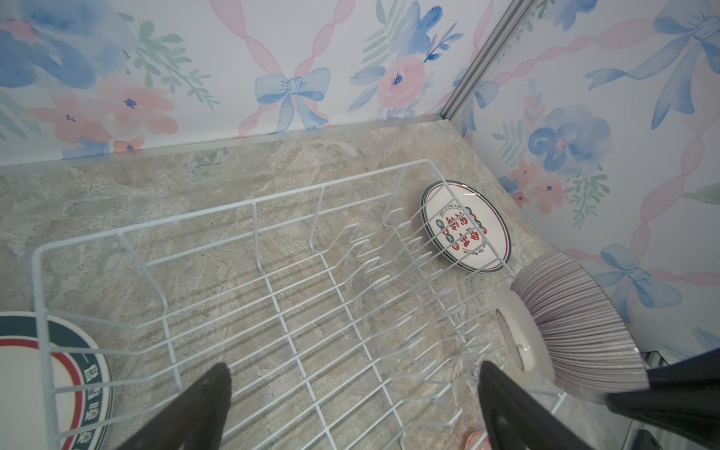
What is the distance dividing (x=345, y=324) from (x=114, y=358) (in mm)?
252

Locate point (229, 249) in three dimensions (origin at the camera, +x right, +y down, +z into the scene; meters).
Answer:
(-0.172, 0.024, 0.349)

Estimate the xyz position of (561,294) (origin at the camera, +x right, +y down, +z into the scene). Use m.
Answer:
(0.150, 0.042, 0.181)

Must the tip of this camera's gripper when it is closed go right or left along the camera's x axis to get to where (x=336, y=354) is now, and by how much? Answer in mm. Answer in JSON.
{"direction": "left", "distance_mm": 23}

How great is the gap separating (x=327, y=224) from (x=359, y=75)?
300 millimetres

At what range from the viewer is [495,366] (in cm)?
8.8

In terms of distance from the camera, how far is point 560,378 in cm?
18.0

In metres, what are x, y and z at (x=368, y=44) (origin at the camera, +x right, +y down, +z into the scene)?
(0.026, -0.322, 0.466)

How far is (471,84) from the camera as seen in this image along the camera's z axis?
69.0 cm

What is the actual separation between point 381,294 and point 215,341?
0.228m

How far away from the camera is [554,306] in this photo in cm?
18.1

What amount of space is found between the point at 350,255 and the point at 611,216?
58.7 cm

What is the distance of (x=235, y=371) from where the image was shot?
0.940ft

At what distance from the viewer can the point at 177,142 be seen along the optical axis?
415 mm

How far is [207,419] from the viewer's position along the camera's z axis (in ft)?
0.259

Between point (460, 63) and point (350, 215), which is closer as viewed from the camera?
point (350, 215)

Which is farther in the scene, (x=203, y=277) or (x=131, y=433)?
(x=203, y=277)

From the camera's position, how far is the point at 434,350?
37.9cm

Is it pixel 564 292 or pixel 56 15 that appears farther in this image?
pixel 56 15

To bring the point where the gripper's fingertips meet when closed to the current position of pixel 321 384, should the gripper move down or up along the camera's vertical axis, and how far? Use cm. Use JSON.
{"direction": "down", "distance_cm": 12.5}

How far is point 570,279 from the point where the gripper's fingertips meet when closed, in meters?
0.182

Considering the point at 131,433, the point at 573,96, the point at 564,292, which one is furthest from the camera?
the point at 573,96

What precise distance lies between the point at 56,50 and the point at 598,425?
0.877 metres

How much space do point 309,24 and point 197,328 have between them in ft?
1.384

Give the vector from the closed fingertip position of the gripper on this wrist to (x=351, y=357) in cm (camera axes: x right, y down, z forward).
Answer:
(-0.3, 10.6, 24.0)

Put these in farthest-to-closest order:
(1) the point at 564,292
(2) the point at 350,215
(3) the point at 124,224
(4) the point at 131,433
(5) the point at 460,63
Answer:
(5) the point at 460,63, (2) the point at 350,215, (3) the point at 124,224, (4) the point at 131,433, (1) the point at 564,292

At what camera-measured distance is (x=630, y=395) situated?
0.509 feet
